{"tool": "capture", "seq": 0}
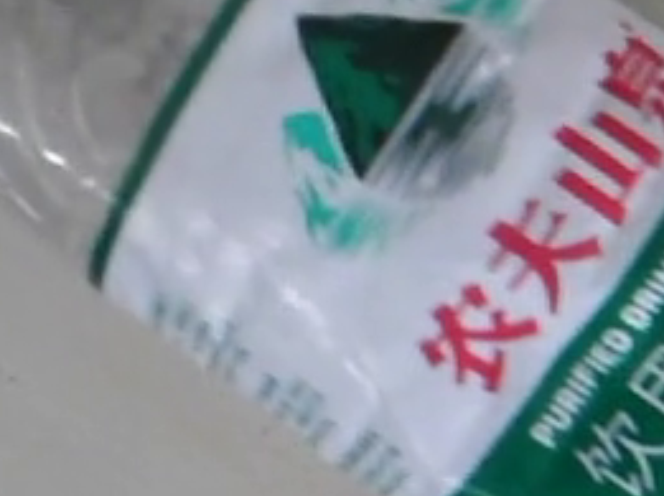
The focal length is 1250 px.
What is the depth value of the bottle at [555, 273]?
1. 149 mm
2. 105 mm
1. 149 mm

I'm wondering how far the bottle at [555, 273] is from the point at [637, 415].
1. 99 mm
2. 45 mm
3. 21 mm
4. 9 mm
3. 21 mm

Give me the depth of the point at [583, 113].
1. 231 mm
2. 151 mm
2. 151 mm

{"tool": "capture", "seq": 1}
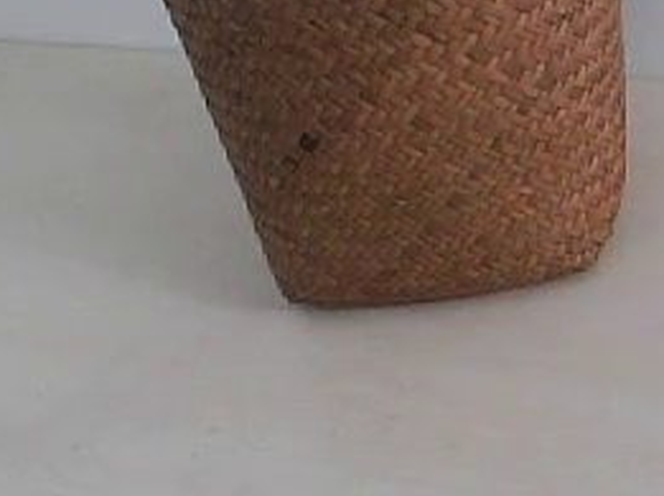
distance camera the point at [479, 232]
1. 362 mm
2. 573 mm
2. 573 mm

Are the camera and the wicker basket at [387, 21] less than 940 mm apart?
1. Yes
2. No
1. Yes

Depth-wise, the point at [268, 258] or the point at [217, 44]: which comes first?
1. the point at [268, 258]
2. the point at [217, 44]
2. the point at [217, 44]

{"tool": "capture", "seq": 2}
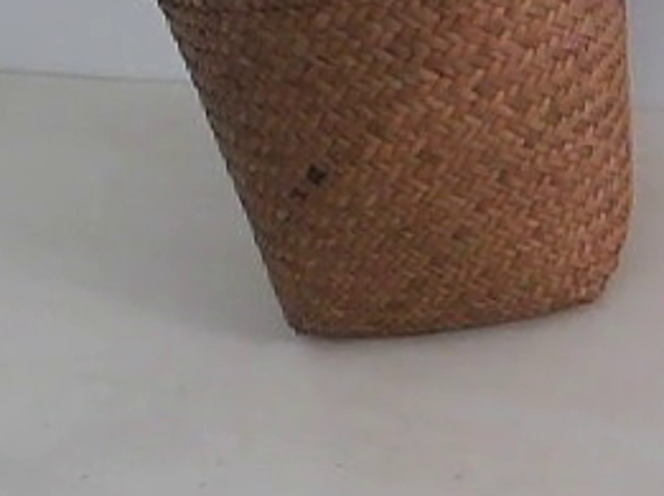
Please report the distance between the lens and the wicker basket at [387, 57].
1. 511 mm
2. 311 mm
1. 511 mm

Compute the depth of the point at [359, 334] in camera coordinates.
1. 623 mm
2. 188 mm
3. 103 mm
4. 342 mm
1. 623 mm

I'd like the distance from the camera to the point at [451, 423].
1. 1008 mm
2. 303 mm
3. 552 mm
3. 552 mm

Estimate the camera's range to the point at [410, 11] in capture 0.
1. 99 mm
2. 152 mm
2. 152 mm

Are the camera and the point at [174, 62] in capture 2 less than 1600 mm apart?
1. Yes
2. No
1. Yes

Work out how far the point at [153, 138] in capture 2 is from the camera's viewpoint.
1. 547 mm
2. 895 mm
2. 895 mm

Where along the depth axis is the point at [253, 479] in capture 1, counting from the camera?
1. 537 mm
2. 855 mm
1. 537 mm

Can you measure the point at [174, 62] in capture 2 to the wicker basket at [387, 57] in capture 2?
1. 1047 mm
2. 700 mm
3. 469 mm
3. 469 mm

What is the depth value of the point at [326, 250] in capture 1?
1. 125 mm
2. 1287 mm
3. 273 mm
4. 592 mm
4. 592 mm

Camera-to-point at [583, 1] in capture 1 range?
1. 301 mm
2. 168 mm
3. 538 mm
3. 538 mm

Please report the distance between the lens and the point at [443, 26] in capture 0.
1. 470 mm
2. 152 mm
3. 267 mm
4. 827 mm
2. 152 mm

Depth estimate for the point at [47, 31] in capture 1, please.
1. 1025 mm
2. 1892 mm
1. 1025 mm

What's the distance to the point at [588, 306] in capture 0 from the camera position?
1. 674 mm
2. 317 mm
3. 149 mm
3. 149 mm

